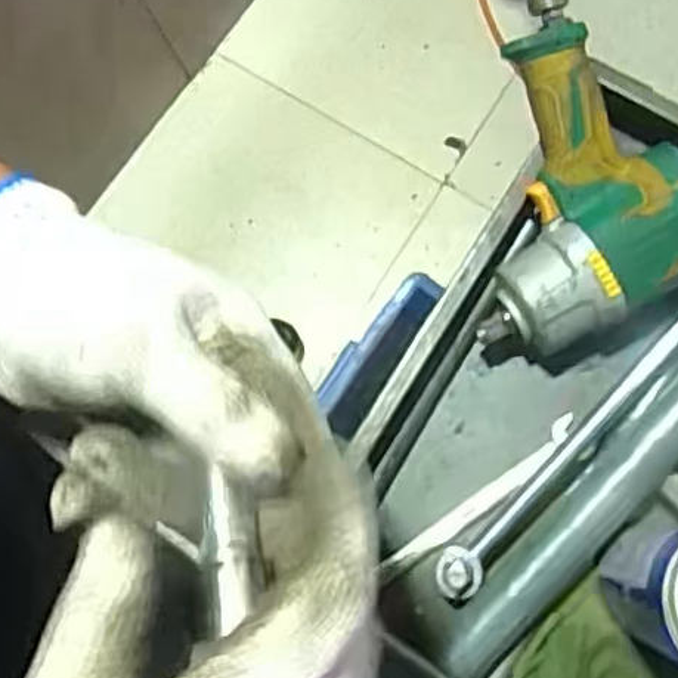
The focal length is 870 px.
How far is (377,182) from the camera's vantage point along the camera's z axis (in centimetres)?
137.2

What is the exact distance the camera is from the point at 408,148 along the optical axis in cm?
137.0

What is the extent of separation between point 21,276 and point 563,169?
1.117 feet

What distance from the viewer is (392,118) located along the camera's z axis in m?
1.382

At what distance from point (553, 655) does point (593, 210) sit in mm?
255

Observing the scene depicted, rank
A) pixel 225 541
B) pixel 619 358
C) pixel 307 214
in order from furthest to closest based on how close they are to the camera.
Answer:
1. pixel 307 214
2. pixel 619 358
3. pixel 225 541

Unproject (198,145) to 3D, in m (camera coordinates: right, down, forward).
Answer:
(-0.232, -0.326, 1.429)

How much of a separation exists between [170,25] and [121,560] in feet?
4.188

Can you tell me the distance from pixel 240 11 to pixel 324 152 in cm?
29.9

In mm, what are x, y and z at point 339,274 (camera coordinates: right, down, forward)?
(1, -107, 1348)

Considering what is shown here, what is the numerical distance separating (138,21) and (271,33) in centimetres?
27.2

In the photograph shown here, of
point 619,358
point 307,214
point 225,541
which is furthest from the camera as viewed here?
point 307,214

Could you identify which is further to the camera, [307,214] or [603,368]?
[307,214]

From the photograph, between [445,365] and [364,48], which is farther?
[364,48]

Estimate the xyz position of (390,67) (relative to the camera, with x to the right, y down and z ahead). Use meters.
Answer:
(0.086, -0.458, 1.404)

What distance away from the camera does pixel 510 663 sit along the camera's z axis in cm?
53.5

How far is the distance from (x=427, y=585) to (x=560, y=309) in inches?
7.31

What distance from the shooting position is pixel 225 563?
0.997ft

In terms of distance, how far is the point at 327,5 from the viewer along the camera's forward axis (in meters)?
1.433

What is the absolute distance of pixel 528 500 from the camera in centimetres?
54.5

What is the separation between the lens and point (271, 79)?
1423 millimetres

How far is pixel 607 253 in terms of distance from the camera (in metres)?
0.520
